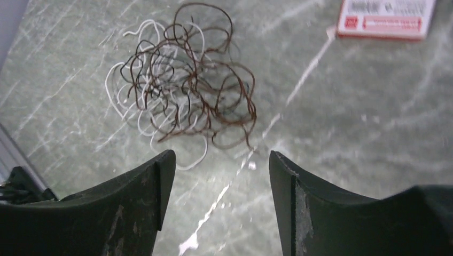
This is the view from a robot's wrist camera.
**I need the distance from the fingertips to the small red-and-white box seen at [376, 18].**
Roughly 18.6 centimeters.

